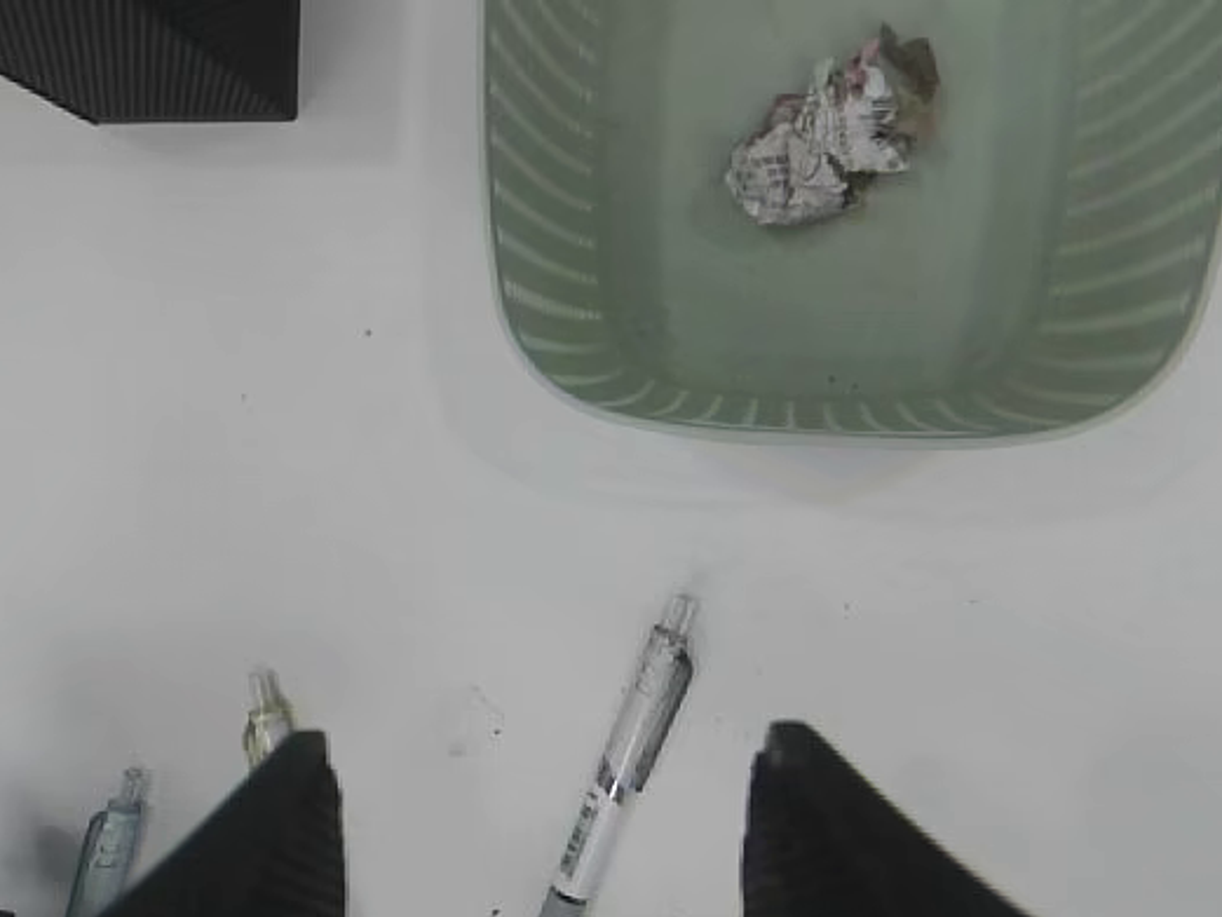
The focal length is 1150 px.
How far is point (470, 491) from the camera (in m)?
0.352
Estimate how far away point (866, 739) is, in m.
0.332
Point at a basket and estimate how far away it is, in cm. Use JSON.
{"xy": [1007, 291], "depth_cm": 31.4}
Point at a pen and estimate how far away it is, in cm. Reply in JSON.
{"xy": [664, 669], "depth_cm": 33.4}
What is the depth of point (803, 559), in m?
0.334
